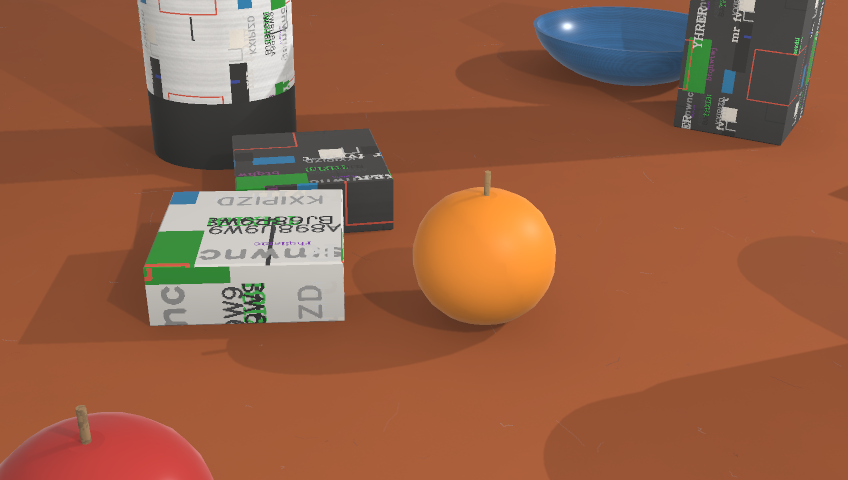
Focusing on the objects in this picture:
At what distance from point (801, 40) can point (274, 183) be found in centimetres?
34.1

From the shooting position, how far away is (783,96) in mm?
600

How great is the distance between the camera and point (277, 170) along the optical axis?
19.02 inches

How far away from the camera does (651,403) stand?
0.35m

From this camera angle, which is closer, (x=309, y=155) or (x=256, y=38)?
(x=309, y=155)

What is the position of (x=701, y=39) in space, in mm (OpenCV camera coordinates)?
(178, -129, 613)

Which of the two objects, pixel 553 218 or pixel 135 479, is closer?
pixel 135 479

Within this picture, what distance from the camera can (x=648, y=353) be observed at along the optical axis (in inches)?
15.20

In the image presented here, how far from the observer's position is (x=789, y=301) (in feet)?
1.40

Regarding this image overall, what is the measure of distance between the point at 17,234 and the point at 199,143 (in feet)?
0.39

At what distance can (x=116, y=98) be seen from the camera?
2.234 ft

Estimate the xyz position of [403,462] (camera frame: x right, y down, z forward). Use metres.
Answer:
(-0.007, 0.075, 0.322)

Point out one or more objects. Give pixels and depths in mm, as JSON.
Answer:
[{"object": "box", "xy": [321, 170], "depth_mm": 484}]

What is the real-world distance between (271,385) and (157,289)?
0.07 metres

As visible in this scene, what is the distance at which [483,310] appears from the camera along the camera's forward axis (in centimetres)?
38.1

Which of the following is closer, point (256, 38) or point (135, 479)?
point (135, 479)

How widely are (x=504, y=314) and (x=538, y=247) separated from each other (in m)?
0.03

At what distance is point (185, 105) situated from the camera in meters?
0.55
